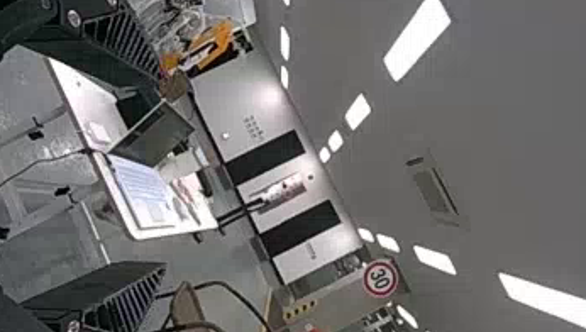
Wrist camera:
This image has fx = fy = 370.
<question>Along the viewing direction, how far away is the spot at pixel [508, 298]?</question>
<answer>Roughly 374.8 centimeters from the viewpoint.</answer>
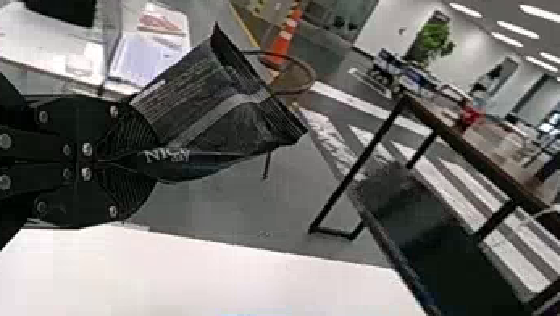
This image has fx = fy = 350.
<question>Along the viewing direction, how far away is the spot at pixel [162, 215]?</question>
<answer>Roughly 164.9 centimeters from the viewpoint.</answer>
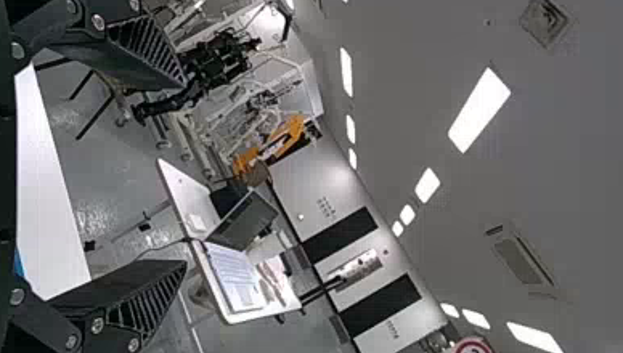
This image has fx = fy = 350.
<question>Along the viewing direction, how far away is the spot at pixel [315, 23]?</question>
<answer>Roughly 597.5 centimeters from the viewpoint.</answer>
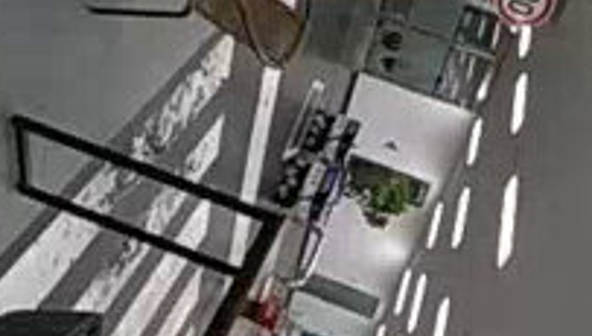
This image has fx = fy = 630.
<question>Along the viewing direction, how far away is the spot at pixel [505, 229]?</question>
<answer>Roughly 659.4 centimeters from the viewpoint.</answer>
